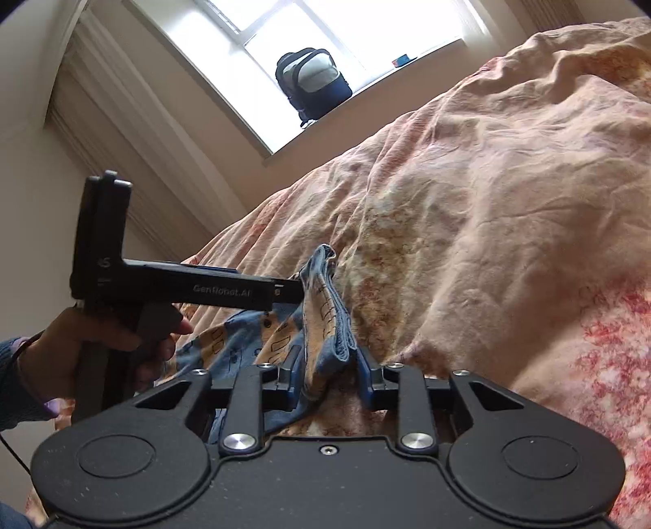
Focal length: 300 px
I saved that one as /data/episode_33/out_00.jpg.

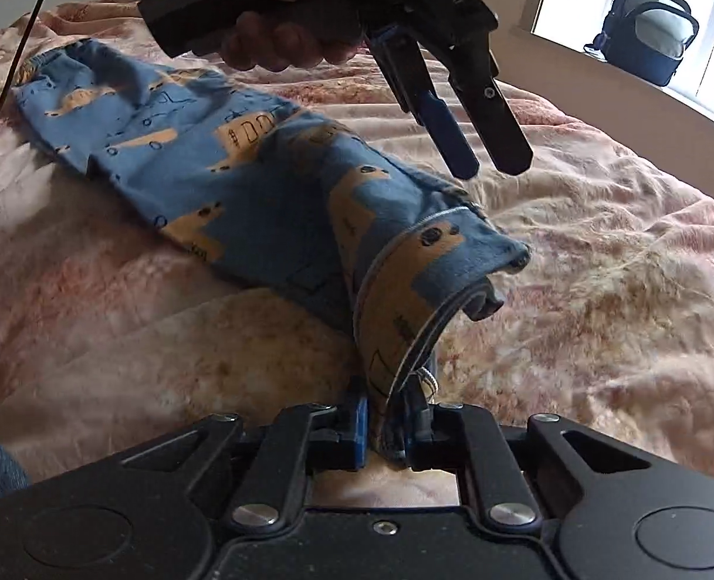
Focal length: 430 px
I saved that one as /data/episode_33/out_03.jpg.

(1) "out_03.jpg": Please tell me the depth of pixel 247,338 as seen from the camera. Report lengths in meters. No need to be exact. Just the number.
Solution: 0.2
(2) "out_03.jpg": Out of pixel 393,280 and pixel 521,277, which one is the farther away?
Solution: pixel 521,277
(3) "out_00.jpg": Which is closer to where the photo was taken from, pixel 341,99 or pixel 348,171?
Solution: pixel 348,171
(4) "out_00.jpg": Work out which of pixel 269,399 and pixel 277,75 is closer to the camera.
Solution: pixel 269,399
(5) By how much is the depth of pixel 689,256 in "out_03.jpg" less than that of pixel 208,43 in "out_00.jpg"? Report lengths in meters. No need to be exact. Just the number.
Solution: 1.3
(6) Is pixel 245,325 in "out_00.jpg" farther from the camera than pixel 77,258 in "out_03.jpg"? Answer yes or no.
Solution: yes
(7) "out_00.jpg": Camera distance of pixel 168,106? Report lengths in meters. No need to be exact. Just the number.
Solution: 1.5
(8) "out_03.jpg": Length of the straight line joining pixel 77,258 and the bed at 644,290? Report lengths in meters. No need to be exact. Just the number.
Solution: 0.3
